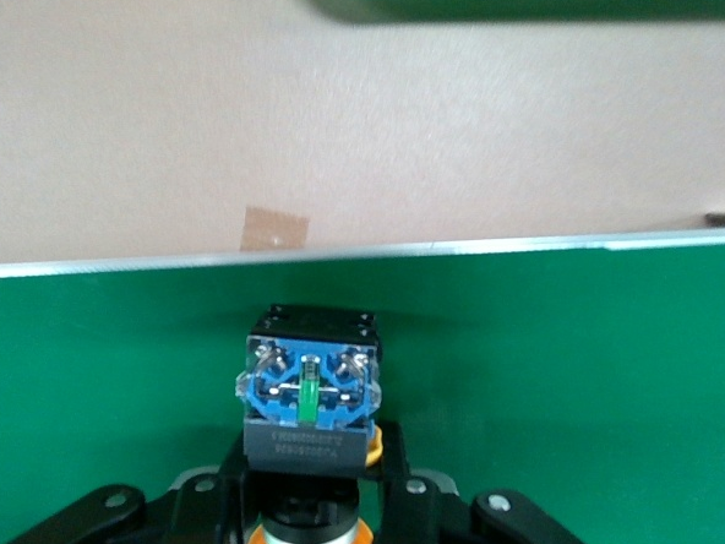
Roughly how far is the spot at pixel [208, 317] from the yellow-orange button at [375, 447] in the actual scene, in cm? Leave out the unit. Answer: 6.6
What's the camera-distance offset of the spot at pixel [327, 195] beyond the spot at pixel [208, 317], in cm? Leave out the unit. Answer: 6.3
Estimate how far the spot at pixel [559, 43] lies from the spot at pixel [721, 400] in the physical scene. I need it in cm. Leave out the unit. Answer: 14.8
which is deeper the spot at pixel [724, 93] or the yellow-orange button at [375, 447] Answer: spot at pixel [724, 93]
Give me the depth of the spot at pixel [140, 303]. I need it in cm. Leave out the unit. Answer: 15.0
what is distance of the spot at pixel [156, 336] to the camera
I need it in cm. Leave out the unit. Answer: 15.2
